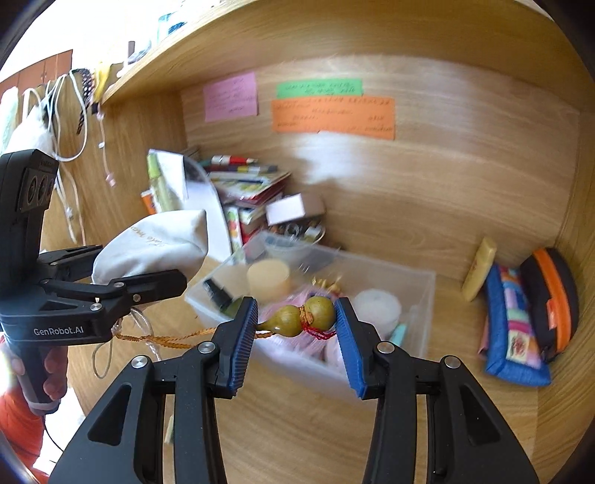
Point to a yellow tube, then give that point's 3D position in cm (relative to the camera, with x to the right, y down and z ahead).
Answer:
(479, 268), at (26.8, 3.1, 25.0)

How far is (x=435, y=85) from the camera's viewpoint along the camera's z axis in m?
0.204

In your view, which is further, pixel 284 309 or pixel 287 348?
pixel 287 348

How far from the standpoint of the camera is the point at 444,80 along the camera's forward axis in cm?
19.2

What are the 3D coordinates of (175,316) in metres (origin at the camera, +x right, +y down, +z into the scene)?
(-0.180, 0.105, 0.307)

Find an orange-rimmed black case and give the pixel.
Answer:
(549, 298)

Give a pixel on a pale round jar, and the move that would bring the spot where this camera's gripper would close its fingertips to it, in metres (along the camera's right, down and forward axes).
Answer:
(267, 278), offset (-0.032, 0.000, 0.142)

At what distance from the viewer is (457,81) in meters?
0.183

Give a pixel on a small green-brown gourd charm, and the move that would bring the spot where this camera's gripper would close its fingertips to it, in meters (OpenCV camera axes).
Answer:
(302, 317), offset (0.003, -0.003, -0.021)

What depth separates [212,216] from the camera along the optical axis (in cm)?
36.8

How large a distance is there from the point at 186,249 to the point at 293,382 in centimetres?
18.3

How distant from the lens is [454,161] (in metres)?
0.247

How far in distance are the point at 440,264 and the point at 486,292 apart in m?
0.101

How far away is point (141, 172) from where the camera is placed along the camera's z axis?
40.2 cm

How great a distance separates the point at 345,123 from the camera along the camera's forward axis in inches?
11.97

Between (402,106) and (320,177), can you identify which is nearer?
(402,106)

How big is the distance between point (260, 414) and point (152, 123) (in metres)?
0.560

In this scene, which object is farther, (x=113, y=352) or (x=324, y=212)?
(x=324, y=212)

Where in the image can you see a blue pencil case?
(513, 327)

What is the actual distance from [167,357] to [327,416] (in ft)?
0.696

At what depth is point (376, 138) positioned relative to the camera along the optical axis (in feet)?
0.965

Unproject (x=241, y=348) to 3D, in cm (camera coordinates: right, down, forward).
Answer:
(-2.0, 3.8, 8.0)
